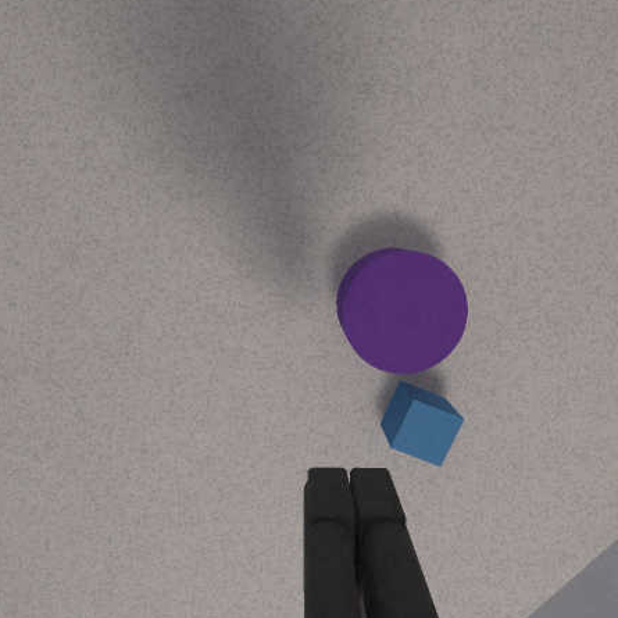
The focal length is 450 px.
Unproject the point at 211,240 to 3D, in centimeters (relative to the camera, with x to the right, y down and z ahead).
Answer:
(-4.3, -3.0, 19.7)

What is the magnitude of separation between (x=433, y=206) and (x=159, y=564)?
0.722ft

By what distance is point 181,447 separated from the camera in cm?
21.4

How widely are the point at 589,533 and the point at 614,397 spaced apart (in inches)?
2.85

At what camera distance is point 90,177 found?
19.0 centimetres

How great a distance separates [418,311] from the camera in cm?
18.0

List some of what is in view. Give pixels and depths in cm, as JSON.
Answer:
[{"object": "block", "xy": [421, 424], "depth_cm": 19.1}, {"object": "cap", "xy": [402, 310], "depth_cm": 18.0}]

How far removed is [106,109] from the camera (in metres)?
0.18

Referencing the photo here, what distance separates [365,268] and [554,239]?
0.306 ft

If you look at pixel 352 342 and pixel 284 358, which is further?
pixel 284 358

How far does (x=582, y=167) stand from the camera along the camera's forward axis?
0.20m

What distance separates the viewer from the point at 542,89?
7.52 inches

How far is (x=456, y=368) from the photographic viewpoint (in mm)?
212

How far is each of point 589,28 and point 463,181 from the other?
79 mm

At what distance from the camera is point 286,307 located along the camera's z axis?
0.669 feet

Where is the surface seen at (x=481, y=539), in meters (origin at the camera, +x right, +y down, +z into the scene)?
(0.087, 0.116, 0.229)
